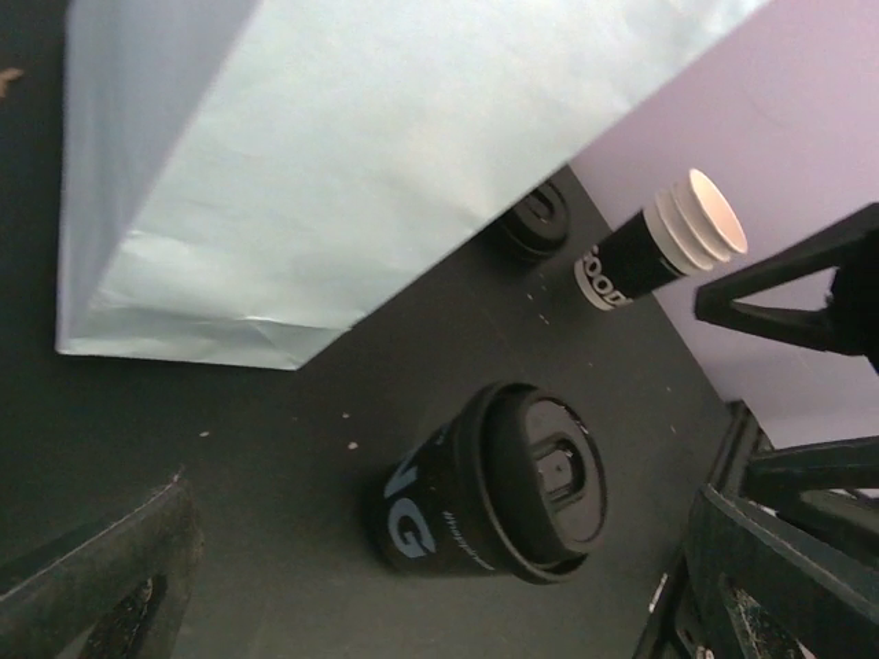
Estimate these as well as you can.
Say right or left: where are the gripper jaws relative to the black lid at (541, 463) in the photo?

left

Does the hand show up to the left of the cup in the frame? Return a boolean.

true

Determine whether a 0.04 meters forward translation of the gripper moves the fingertips beyond the point level with the cup. Return a boolean.

false

